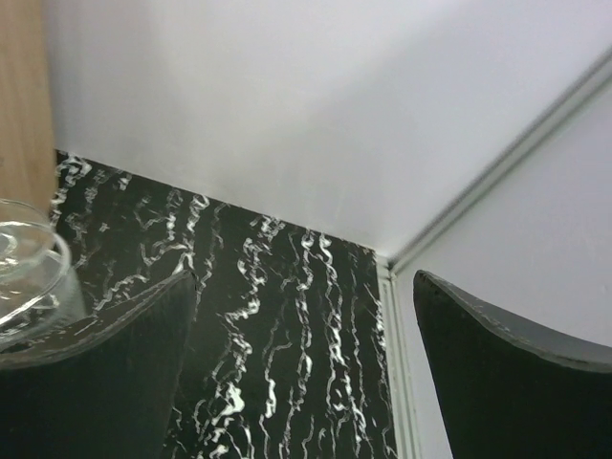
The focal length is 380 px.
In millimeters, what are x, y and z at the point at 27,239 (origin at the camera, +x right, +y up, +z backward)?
(-146, -3, -192)

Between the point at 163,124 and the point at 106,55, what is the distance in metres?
0.120

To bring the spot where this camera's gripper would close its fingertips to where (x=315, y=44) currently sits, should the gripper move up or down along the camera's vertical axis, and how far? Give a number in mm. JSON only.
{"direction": "up", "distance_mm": 272}

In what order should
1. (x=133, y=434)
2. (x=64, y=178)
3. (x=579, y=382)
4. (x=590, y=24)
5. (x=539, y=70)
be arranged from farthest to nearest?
(x=64, y=178) > (x=539, y=70) > (x=590, y=24) > (x=133, y=434) > (x=579, y=382)

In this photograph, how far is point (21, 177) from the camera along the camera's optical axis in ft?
1.371

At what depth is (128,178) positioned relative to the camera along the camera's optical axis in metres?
0.662

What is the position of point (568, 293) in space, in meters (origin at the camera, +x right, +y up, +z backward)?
(0.330, -0.076, -0.472)

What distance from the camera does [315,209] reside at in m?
0.735

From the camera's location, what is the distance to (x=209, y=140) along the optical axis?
0.617 m

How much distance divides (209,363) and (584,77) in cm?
65.9

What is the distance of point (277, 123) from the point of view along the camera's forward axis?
59.1 cm

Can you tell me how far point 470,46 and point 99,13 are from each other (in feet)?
1.584

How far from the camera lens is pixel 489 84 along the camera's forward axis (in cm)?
53.3

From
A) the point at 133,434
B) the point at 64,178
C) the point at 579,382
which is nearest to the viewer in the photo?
the point at 579,382

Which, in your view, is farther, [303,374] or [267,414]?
[303,374]

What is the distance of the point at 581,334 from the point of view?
0.442 metres

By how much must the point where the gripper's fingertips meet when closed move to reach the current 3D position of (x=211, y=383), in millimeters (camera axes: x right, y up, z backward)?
(-133, -187, -362)

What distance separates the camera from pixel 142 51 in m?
0.507

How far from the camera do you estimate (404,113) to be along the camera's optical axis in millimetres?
573

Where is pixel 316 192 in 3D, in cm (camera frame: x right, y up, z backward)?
(1.3, 7.6, -70.1)

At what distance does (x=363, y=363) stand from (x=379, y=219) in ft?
0.920

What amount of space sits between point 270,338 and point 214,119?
0.356 m

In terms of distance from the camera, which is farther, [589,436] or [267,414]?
[267,414]

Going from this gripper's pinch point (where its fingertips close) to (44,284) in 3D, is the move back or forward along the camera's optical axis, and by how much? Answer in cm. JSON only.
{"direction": "forward", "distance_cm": 3.7}

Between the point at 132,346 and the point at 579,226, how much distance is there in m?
0.556

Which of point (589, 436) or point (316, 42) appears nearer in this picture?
point (589, 436)

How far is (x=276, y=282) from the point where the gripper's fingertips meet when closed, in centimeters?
51.8
